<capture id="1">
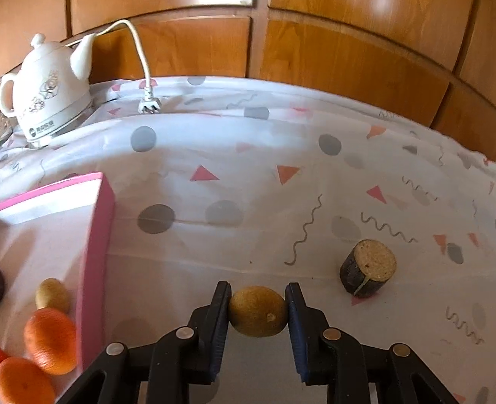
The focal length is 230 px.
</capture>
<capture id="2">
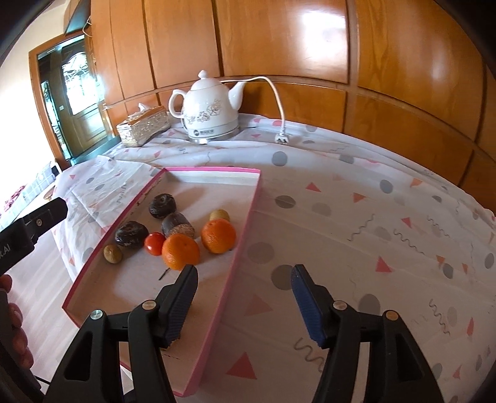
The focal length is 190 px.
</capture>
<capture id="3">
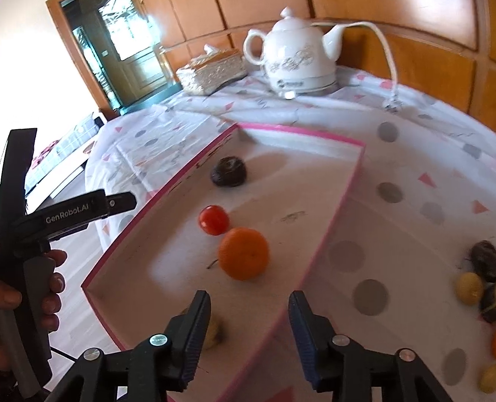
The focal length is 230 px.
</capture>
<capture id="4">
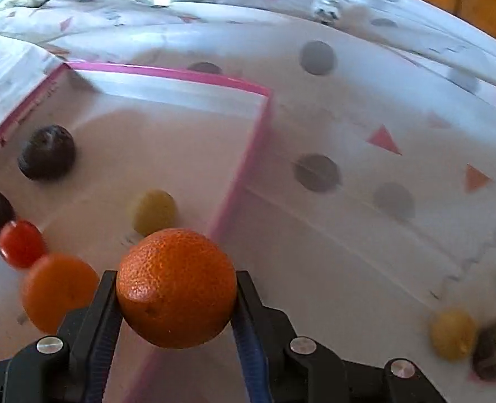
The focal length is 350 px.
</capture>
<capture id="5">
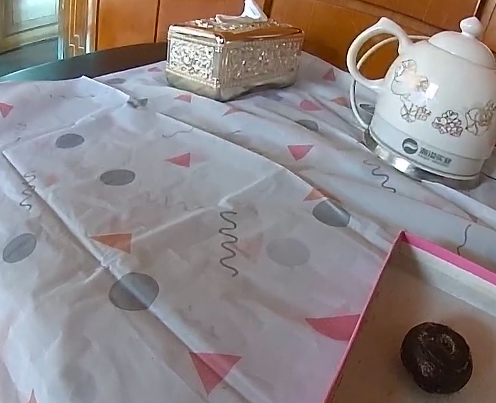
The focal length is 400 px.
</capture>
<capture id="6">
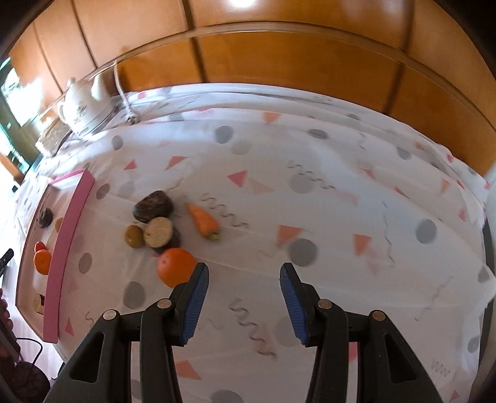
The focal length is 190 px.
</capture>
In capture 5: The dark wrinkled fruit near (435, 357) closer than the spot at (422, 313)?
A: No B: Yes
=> B
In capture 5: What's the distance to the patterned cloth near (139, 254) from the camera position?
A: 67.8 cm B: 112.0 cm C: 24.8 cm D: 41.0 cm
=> C
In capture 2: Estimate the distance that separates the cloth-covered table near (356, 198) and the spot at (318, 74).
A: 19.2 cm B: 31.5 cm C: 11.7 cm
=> B
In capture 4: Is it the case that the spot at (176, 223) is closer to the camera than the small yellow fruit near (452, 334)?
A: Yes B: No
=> B
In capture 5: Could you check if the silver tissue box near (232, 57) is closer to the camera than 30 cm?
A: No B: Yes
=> A
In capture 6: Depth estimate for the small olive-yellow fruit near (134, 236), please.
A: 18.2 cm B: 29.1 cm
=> A
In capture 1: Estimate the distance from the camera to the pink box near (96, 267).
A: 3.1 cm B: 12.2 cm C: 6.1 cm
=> B
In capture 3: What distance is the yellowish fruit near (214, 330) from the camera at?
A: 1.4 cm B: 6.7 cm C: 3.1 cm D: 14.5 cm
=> D
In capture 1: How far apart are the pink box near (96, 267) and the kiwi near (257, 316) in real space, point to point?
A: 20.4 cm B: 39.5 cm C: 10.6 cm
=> C
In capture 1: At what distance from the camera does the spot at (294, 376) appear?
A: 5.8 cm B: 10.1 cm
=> B
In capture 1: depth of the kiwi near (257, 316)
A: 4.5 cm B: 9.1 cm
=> B
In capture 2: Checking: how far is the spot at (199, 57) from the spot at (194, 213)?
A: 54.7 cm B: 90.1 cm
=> A
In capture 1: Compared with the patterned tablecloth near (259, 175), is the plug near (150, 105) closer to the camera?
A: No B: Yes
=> A
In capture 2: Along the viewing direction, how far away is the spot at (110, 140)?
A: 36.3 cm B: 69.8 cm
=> B
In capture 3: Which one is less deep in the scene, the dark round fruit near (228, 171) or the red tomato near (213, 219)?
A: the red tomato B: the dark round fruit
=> A
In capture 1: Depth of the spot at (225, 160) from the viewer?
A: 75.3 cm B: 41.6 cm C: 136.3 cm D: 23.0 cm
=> D
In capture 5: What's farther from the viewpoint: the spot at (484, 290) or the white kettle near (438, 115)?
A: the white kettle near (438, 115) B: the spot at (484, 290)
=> A
